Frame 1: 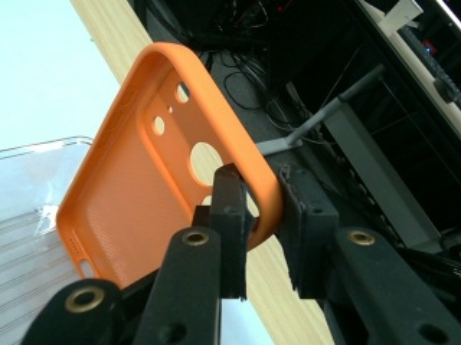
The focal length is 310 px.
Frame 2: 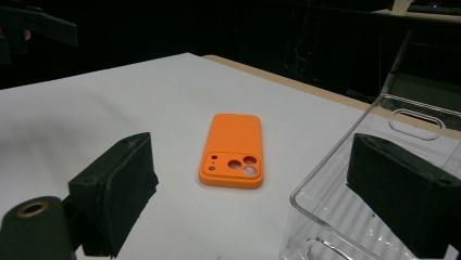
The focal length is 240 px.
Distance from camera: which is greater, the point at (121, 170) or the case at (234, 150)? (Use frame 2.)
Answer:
the case at (234, 150)
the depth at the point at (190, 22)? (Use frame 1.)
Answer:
about 1.59 m
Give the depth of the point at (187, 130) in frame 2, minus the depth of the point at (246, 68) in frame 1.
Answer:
-1.47 m
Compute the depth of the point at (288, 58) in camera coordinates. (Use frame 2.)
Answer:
about 1.83 m
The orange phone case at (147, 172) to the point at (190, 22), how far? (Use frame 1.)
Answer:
about 1.65 m
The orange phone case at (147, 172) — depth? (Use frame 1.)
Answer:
about 0.13 m
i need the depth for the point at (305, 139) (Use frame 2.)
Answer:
about 0.35 m
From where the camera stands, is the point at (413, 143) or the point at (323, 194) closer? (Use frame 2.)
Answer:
the point at (323, 194)
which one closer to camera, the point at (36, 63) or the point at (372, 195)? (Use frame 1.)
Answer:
the point at (36, 63)
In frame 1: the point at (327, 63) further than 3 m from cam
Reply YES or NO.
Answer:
NO
